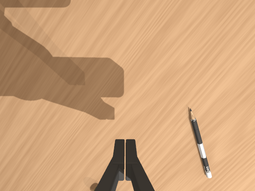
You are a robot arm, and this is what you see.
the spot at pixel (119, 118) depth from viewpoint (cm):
19.5
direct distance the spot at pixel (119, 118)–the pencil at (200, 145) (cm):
11.4
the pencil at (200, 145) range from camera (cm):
19.6
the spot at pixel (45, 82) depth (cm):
18.5
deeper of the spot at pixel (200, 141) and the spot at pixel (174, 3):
spot at pixel (200, 141)
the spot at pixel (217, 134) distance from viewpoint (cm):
20.1
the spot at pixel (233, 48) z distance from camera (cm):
17.7
